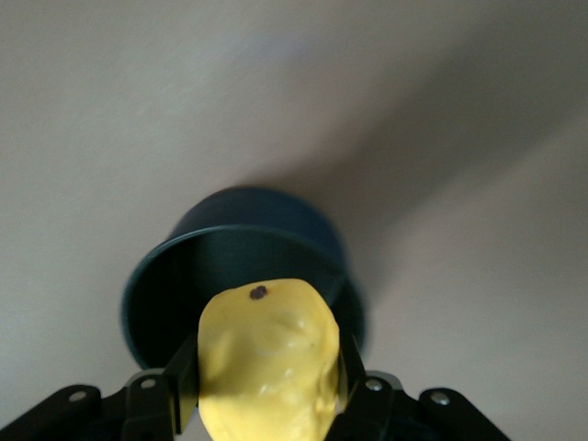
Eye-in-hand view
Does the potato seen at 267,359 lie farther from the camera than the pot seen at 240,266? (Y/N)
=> N
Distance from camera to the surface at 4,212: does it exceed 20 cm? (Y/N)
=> Y
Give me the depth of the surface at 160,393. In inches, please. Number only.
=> 4.3
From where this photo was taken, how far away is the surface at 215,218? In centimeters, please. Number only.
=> 22.2
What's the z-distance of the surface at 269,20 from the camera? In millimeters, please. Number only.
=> 231
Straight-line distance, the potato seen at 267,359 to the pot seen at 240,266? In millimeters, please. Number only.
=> 181
